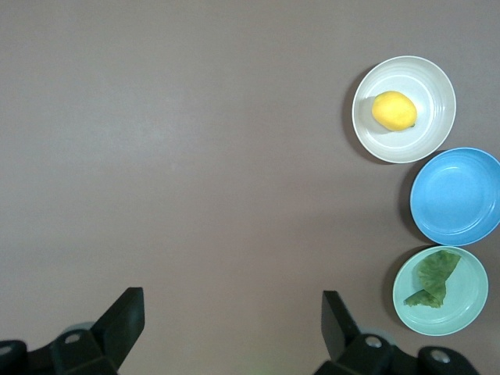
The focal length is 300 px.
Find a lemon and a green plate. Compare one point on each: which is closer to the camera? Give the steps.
Lemon: at (394, 110), depth: about 52.7 cm
Green plate: at (461, 316), depth: about 64.4 cm
Compare the depths: 52.7 < 64.4
Closer to the camera: lemon
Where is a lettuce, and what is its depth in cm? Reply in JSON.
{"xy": [432, 276], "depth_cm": 62.6}
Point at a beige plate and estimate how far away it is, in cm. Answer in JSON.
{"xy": [426, 141], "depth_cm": 58.4}
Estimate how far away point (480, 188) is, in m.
0.60
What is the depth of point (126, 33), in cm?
56.3
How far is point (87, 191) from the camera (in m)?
0.60
